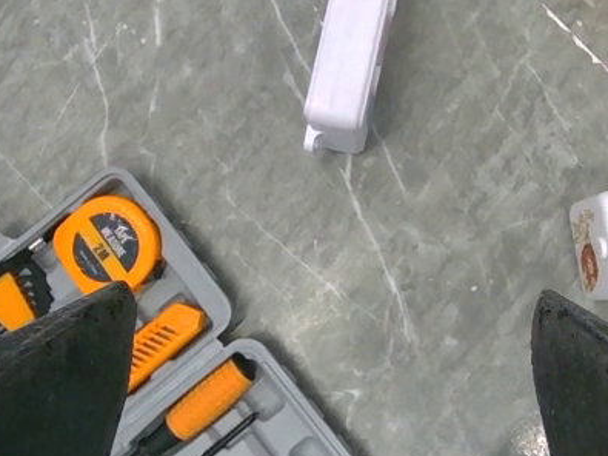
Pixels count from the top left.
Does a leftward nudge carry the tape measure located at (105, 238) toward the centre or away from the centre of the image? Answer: away from the centre
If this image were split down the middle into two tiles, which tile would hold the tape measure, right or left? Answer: left
